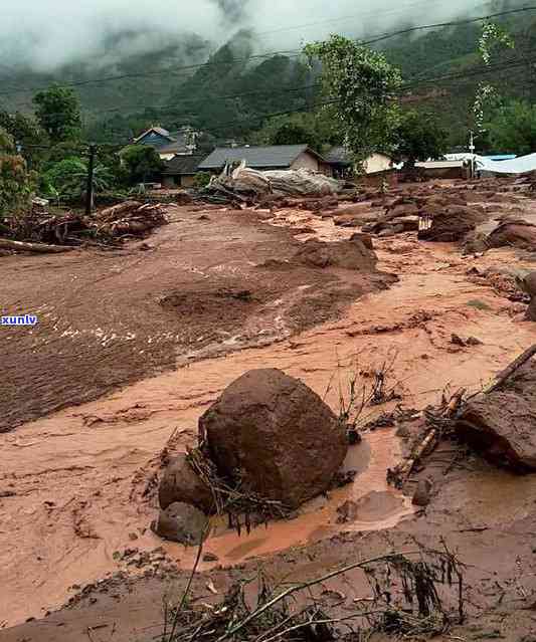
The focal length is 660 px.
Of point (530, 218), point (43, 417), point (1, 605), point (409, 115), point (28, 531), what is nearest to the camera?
point (1, 605)

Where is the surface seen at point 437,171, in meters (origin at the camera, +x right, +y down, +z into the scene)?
(11.09, -9.78, 43.03)

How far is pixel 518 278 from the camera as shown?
32.7ft

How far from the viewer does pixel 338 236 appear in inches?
647

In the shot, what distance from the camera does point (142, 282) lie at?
440 inches

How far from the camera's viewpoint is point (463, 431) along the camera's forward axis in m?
5.04

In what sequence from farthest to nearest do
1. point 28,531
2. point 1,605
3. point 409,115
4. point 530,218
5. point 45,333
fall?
point 409,115
point 530,218
point 45,333
point 28,531
point 1,605

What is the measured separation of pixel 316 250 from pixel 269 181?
18979mm

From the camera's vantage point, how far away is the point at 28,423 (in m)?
6.50

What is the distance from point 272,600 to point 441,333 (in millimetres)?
6062

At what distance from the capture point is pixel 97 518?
4855 millimetres

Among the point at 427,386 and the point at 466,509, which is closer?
the point at 466,509

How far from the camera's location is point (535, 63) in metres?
60.7

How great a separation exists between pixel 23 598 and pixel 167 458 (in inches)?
67.5

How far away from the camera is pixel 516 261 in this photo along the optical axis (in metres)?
11.8

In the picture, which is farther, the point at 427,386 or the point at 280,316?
the point at 280,316

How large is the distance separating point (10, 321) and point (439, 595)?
7.54 metres

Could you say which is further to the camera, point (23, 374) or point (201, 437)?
point (23, 374)

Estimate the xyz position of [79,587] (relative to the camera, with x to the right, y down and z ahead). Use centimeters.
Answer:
(-116, 164, 407)

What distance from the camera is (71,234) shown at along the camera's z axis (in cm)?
1738

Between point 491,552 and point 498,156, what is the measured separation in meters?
46.9

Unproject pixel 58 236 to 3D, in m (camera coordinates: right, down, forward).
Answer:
(-5.33, -2.15, 16.80)

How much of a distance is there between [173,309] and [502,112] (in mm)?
45312
